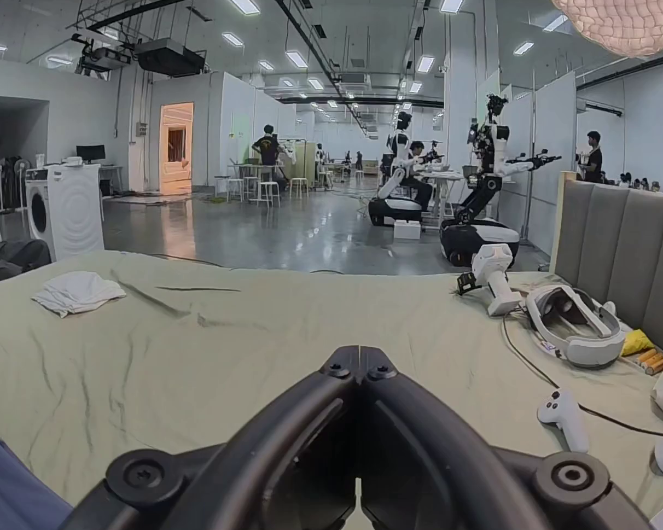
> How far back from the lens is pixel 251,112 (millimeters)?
Around 6717 mm.
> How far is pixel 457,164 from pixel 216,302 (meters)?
Around 5.398 m.
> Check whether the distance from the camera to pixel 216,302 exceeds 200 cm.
No.
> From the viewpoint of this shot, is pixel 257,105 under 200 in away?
No.
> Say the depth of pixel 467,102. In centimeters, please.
Around 489.4 cm.
